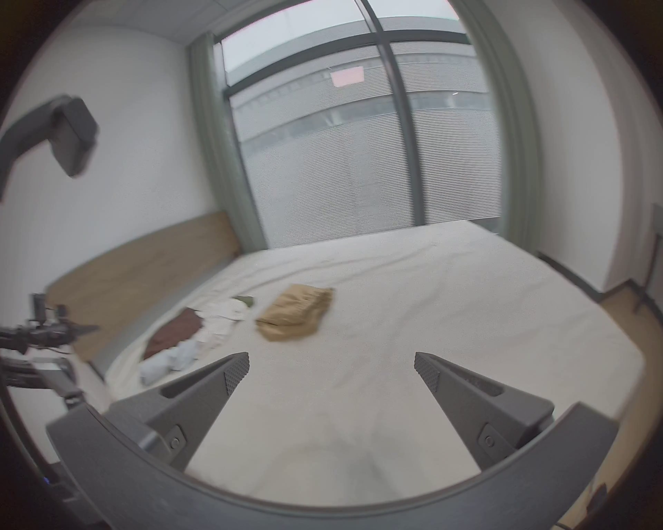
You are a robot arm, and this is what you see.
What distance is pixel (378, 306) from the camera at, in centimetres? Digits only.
56.3

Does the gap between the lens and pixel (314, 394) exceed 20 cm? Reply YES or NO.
YES

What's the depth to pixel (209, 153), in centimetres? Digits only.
121.6

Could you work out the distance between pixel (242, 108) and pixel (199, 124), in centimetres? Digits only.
40.9

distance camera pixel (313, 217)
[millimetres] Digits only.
1496

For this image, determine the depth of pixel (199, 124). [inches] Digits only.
43.0

